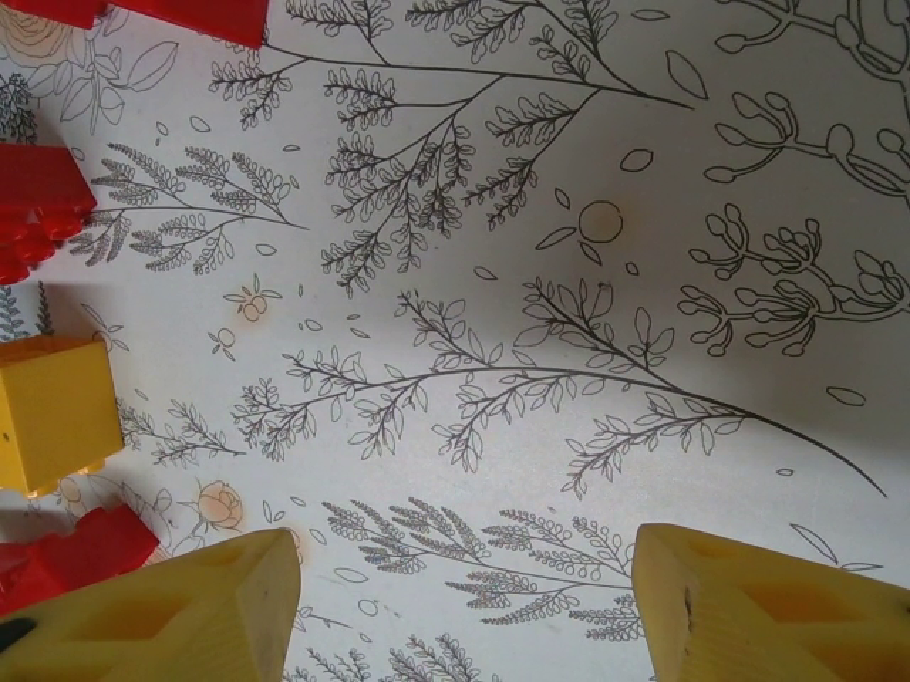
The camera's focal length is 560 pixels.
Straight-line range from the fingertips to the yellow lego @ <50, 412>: 14 centimetres.
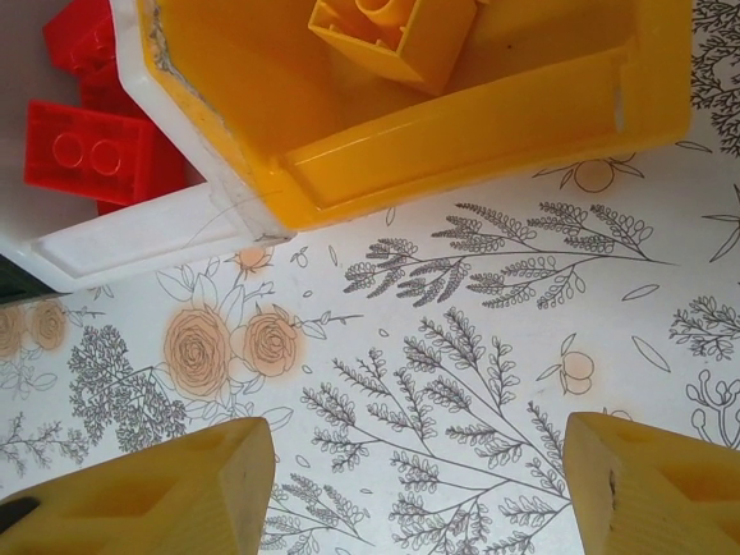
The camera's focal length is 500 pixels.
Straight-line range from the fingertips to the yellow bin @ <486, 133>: 8 centimetres.
